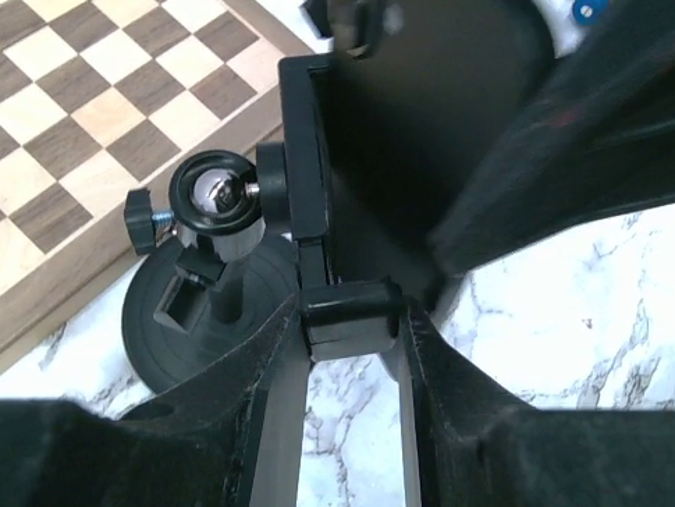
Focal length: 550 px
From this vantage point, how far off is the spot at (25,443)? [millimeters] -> Maybe 34 millimeters.
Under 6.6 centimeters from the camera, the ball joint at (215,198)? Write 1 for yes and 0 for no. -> 0
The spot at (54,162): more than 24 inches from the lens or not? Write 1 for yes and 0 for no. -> 0
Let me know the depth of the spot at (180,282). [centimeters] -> About 17.2 centimeters from the camera.
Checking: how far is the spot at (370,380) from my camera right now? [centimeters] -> The camera is 9.0 centimeters from the spot at (370,380).
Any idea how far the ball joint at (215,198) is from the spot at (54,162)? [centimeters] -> About 20.5 centimeters apart.
